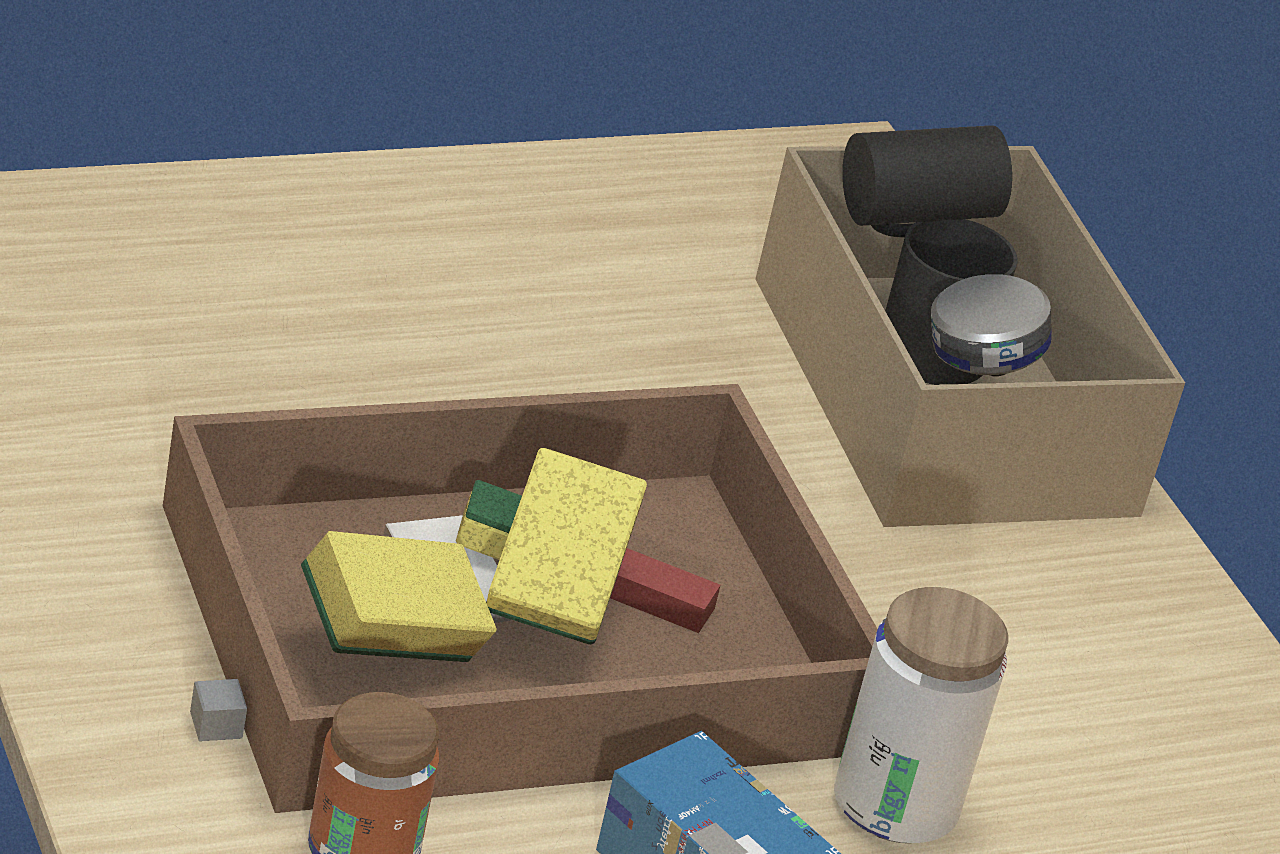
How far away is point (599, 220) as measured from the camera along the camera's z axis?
9.320 feet

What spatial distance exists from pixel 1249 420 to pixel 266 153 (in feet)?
4.080

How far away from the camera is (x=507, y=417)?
8.211ft

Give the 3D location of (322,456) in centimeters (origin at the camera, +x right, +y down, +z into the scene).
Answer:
(-21.2, 2.0, 247.1)

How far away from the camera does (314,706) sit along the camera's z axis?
2.327 meters

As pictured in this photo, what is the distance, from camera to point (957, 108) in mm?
4954

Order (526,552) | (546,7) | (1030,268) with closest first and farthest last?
(526,552)
(1030,268)
(546,7)

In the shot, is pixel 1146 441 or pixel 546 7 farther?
pixel 546 7

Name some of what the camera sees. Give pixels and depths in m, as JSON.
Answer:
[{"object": "sponge", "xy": [566, 546], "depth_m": 2.378}]

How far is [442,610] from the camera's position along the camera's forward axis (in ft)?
7.676

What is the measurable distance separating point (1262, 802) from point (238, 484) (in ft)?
2.316

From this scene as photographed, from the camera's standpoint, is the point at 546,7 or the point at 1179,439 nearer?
the point at 1179,439

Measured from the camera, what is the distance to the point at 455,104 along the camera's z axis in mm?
4734

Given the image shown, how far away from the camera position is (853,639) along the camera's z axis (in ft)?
7.827

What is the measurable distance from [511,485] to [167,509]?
24.2 cm

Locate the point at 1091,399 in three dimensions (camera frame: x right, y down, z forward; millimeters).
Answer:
(313, -19, 2571)

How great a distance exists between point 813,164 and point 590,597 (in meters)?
0.521

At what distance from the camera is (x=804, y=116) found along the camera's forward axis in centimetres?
486.6
